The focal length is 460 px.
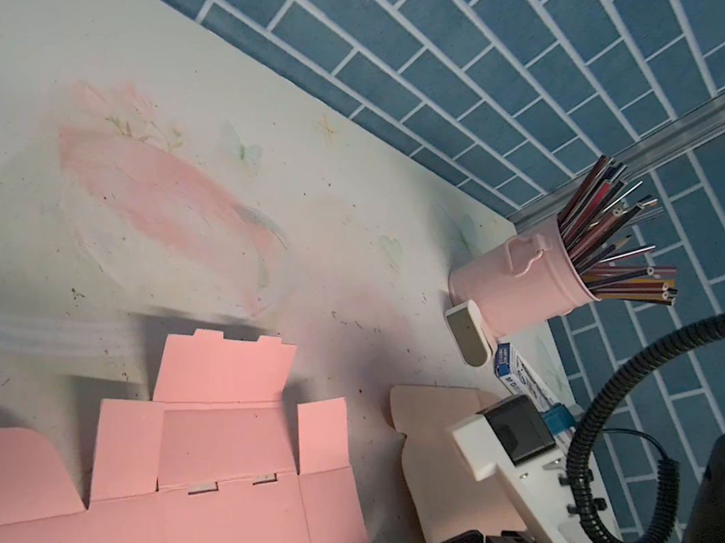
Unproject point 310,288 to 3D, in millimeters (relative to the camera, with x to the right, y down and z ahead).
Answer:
(-45, 15, 386)

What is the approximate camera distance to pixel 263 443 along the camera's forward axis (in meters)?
0.28

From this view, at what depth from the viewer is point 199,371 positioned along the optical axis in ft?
0.81

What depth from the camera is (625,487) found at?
0.75 m

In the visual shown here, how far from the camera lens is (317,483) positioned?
296 millimetres

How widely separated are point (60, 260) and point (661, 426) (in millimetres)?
808

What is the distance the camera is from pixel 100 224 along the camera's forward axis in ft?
0.83

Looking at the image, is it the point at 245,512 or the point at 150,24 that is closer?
the point at 245,512

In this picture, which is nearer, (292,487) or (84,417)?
(84,417)

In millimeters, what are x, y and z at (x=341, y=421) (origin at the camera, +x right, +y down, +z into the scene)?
(-16, 100, 320)

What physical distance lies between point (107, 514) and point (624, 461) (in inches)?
30.69

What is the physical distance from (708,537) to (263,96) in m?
0.42

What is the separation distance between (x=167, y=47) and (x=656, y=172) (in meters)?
0.74

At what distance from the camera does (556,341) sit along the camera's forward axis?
0.87 m

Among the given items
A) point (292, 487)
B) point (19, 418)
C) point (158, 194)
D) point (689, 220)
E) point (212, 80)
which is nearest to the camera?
point (19, 418)

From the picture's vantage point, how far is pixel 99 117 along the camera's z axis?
291mm

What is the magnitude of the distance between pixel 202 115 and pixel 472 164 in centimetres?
48.8

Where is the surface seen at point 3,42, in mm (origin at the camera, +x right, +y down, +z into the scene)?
(-216, -132, 258)

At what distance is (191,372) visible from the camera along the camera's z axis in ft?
0.79

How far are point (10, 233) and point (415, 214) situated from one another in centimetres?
46.0

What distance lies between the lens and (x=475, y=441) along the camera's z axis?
0.27 m

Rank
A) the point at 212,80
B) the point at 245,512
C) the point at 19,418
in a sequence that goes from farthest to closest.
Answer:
the point at 212,80 > the point at 245,512 > the point at 19,418
